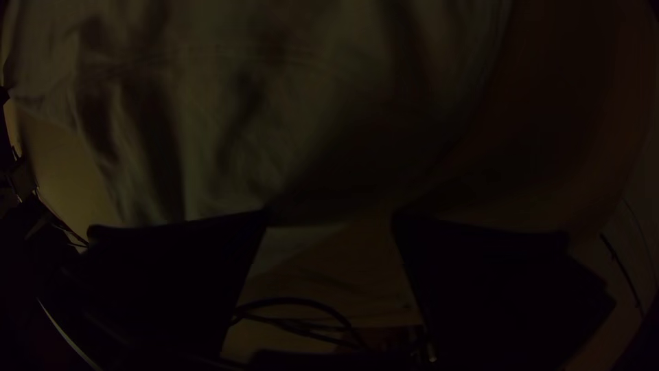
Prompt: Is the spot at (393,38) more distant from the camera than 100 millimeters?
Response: no

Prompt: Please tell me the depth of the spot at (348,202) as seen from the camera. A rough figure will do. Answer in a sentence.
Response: It's roughly 107 millimeters from the lens.

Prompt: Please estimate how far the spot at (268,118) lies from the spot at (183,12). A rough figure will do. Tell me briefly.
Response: Straight line: 58 millimeters.

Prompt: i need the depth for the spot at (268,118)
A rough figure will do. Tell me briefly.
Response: Maybe 88 millimeters.

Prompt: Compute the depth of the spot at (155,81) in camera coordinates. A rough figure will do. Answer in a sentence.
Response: Its depth is about 80 millimeters.

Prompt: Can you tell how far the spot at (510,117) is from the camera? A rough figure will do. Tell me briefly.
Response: 82 millimeters.

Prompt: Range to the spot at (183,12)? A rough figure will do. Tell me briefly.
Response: About 67 millimeters from the camera.

